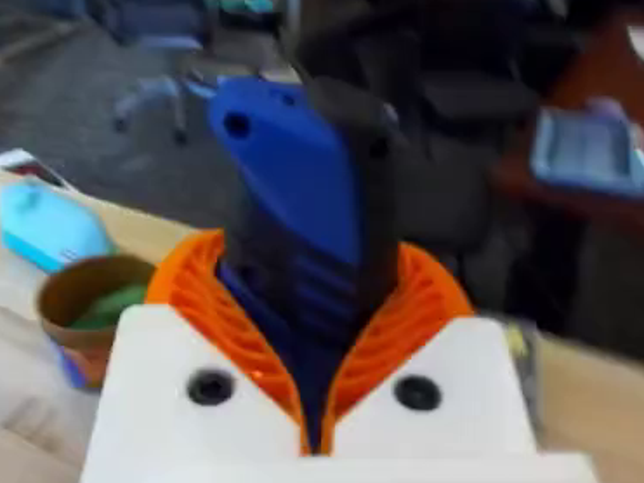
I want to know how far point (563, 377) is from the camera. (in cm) 74.8 cm, roughly.
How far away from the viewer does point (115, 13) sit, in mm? Roughly 3087 mm.
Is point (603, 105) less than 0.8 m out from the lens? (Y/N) N
